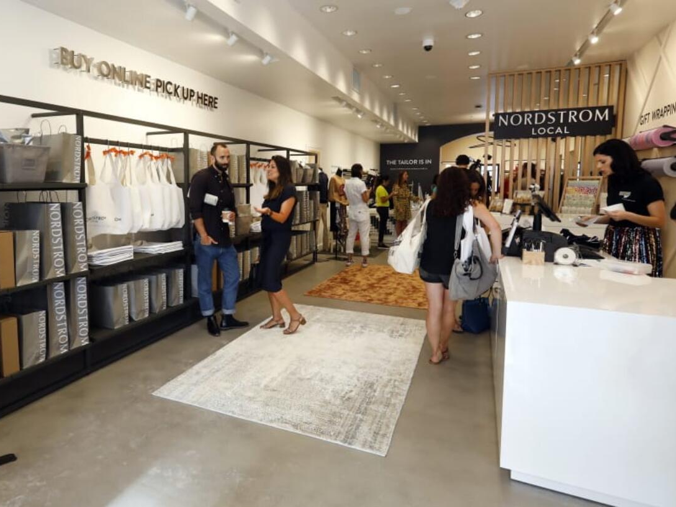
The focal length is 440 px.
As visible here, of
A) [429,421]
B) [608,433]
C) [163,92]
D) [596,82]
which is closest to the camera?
[608,433]

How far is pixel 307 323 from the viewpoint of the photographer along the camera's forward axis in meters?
4.20

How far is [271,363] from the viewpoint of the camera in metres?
3.26

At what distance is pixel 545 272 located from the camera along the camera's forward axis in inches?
95.8

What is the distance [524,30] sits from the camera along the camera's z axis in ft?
16.9

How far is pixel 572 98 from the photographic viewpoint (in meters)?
8.34

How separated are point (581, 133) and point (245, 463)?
551 centimetres

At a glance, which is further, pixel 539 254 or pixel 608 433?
pixel 539 254

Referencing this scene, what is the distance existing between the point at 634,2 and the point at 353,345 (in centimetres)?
411

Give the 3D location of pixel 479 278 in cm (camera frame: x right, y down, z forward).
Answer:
(94, 17, 295)

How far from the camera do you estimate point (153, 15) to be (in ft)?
11.1

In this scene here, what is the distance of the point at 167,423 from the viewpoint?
8.11 feet

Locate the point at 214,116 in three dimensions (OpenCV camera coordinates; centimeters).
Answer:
(-151, -166, 534)

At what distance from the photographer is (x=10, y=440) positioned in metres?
2.28

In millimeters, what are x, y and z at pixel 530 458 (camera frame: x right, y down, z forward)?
(830, 885, 1914)

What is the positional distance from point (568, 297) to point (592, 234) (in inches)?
116

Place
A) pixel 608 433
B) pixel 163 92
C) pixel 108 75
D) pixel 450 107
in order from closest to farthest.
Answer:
pixel 608 433, pixel 108 75, pixel 163 92, pixel 450 107

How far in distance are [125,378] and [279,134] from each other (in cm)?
491

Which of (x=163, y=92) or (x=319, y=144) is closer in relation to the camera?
(x=163, y=92)

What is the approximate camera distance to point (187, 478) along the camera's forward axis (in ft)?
6.61

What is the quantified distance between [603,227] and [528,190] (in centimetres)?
134

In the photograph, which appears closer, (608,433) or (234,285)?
(608,433)

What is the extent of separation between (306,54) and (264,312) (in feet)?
9.34
